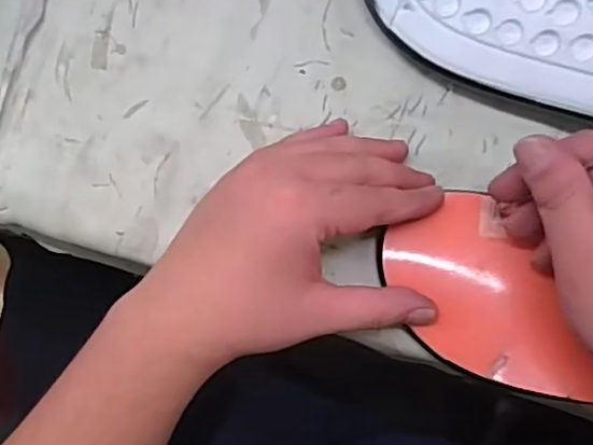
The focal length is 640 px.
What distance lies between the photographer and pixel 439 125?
1.218 feet

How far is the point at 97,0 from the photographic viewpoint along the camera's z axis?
38.2 cm

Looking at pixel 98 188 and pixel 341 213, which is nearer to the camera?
pixel 341 213

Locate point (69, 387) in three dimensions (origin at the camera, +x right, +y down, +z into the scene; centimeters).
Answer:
(-11.6, 8.4, 30.6)

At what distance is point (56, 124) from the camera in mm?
368

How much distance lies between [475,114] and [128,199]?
7.73 inches

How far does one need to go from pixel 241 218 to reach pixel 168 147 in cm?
9.1

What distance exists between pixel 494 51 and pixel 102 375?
25.4 cm

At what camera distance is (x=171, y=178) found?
36.3cm

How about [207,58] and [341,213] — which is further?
[207,58]

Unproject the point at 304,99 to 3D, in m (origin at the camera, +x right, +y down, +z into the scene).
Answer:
(0.002, -0.067, 0.373)

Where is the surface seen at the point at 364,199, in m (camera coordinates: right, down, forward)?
(0.030, -0.010, 0.314)

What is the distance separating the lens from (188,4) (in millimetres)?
381

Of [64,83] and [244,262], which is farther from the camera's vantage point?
[64,83]

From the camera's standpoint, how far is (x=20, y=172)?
36.3cm

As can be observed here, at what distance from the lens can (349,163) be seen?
32.3cm

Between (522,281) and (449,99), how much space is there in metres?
0.108

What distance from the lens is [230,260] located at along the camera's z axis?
29.6cm

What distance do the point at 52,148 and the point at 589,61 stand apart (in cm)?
28.4

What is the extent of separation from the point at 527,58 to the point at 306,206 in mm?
139

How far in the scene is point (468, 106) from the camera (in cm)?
37.3
